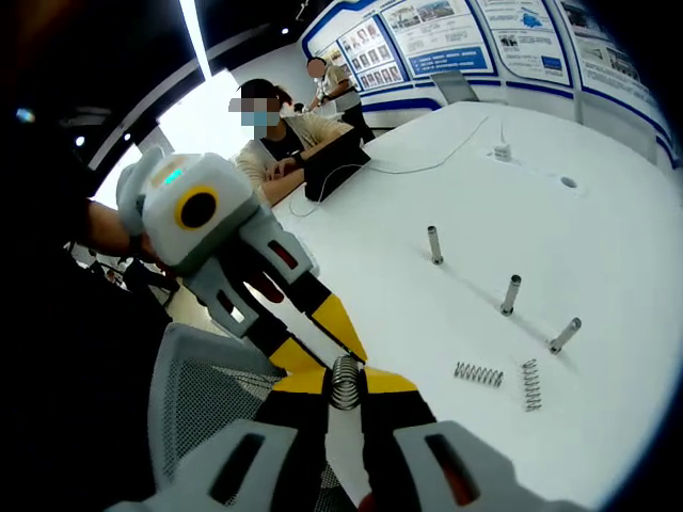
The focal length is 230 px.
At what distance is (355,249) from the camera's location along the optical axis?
0.380 m

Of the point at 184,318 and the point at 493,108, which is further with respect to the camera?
the point at 184,318

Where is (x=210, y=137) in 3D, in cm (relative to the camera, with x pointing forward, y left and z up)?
(304.1, 244.1, 229.5)

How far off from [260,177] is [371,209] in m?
0.487

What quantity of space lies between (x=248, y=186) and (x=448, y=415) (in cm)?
25.4

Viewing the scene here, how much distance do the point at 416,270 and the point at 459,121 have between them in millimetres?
697

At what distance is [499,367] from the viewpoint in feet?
0.553

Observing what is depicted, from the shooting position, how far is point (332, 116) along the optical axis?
1.822 metres

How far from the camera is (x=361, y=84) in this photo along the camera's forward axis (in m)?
2.677

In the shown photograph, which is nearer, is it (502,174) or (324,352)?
(324,352)

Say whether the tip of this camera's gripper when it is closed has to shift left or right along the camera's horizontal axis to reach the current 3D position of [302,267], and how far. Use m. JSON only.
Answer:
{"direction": "left", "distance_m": 0.032}

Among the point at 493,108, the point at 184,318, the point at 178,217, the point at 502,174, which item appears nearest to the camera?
the point at 178,217

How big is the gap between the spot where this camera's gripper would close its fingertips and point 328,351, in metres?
0.155

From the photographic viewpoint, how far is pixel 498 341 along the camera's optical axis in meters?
0.186

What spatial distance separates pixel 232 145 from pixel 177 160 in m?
4.346

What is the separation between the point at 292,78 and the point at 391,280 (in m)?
4.591

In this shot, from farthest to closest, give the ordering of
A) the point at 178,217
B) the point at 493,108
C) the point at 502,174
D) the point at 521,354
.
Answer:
the point at 493,108, the point at 502,174, the point at 521,354, the point at 178,217

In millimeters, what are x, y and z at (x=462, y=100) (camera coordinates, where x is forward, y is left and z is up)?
(1321, -978, 1369)

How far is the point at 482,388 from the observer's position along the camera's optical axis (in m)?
0.164

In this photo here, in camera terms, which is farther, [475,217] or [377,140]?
[377,140]

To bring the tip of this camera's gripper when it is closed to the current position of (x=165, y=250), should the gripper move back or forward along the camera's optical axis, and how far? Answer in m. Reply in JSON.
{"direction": "back", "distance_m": 0.027}

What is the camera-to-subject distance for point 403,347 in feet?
0.766

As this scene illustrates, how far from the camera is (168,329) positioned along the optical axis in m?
0.201

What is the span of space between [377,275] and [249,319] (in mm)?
220

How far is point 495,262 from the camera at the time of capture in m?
0.247

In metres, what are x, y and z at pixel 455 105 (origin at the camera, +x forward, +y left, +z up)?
(0.800, -0.535, 0.779)

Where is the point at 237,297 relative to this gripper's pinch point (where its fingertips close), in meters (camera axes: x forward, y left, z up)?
(0.007, 0.074, 0.040)
